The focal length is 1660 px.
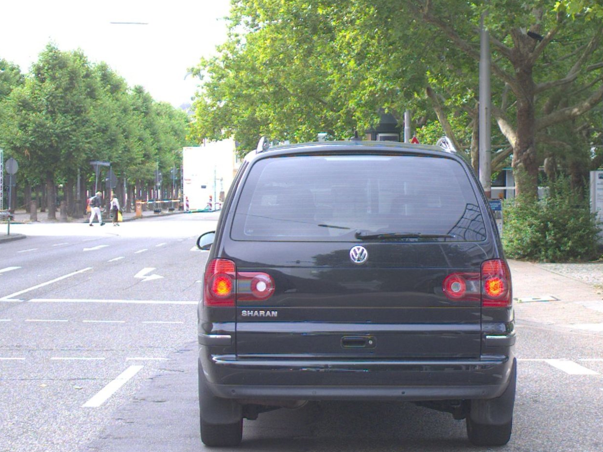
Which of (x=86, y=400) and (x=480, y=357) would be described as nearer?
(x=480, y=357)

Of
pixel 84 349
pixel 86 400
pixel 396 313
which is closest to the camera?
pixel 396 313

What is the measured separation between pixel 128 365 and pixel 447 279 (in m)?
6.83

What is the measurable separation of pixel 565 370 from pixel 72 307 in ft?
31.8

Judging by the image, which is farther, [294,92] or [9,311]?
[294,92]

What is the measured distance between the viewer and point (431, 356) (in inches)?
327

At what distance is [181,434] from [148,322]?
1000 centimetres

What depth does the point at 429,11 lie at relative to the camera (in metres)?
44.2

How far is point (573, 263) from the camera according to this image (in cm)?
3414

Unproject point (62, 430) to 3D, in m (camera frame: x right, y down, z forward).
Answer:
(-1.49, 1.27, 10.45)

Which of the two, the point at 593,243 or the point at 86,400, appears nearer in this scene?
the point at 86,400

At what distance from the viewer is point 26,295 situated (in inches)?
965

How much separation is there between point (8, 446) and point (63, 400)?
7.54ft

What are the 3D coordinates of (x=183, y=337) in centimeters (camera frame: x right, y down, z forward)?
(-127, 119, 1795)

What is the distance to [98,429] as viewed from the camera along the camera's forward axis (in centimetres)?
1044

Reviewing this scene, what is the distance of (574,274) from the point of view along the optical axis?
30.5 metres

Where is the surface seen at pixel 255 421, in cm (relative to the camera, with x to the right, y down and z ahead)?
(-25, 106, 906)

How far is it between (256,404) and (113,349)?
8239 mm

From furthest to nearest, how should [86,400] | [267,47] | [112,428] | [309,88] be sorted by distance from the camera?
[267,47] > [309,88] > [86,400] > [112,428]

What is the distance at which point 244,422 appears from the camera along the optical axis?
28.7 feet

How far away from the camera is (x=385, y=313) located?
329 inches

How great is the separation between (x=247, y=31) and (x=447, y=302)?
68.0 metres

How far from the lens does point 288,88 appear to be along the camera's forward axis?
71830 millimetres
